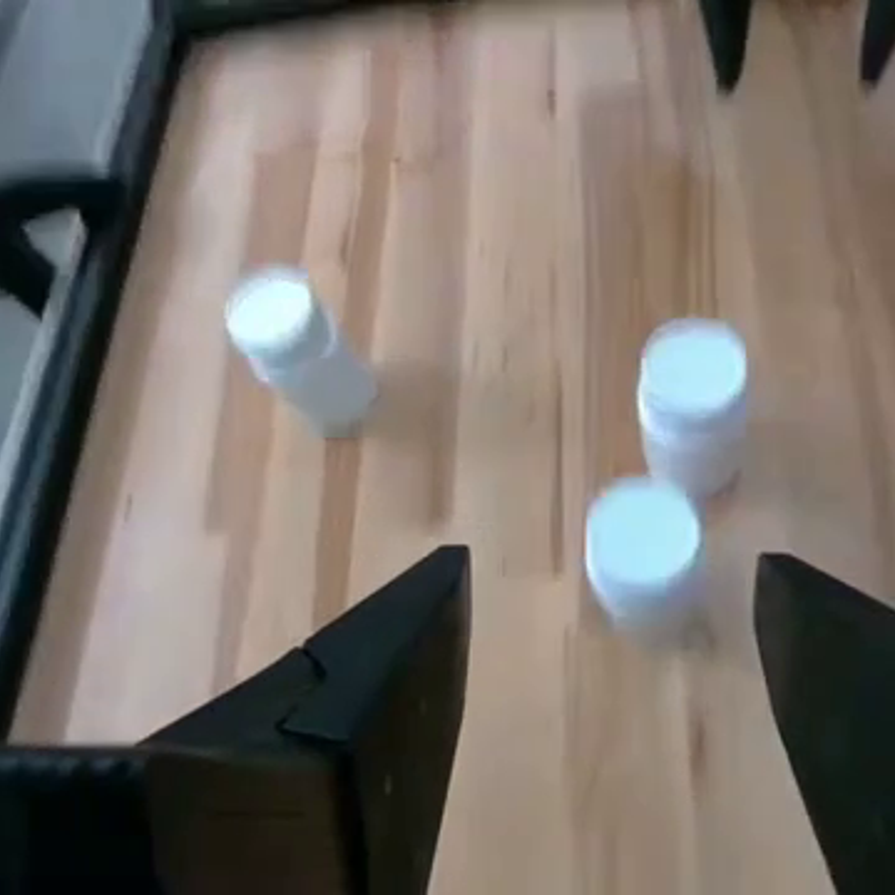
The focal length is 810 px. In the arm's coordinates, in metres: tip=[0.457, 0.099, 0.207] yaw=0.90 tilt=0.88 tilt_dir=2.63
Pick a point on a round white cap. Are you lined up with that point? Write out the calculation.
Round white cap: at (279, 331)
Where the gripper would land, going straight down: (700, 788)
Gap right in the image ≈ -0.139 m
Gap up in the image ≈ 0.155 m
Image right, in the arm's axes = (cos(yaw), sin(yaw)) = (cos(0.90), sin(0.90)) = (0.622, 0.783)
Image up, in the arm's axes = (-sin(yaw), cos(yaw)) = (-0.783, 0.622)
Move = gap right * image right + gap up * image up = -0.139 * (0.622, 0.783) + 0.155 * (-0.783, 0.622) = (-0.208, -0.012) m
Target = tip + move = (0.457, 0.099) + (-0.208, -0.012) = (0.249, 0.087) m
Length of the move = sqrt((-0.208)^2 + (-0.012)^2) = 0.208 m
Lined up (within 0.02 m)? 0.208 >= 0.02, so no
